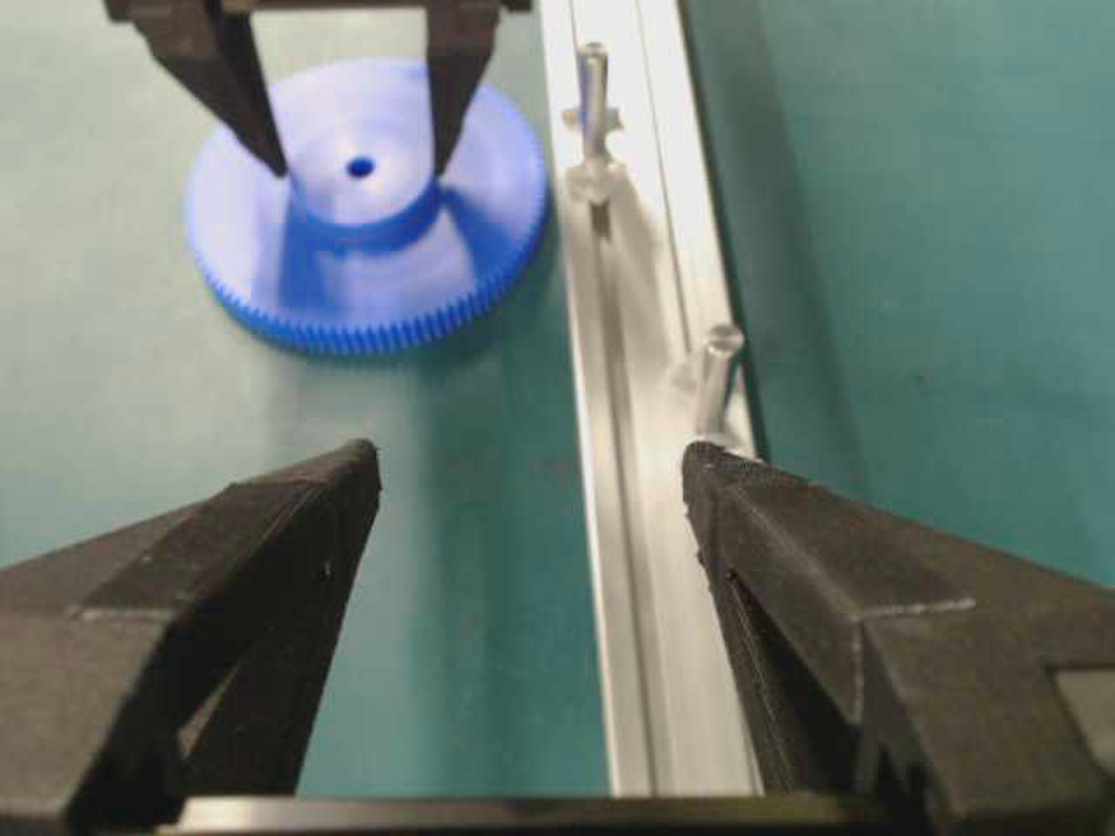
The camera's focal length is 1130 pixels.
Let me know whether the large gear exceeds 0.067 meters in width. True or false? True
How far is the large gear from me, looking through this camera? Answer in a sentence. I'd estimate 0.450 meters.
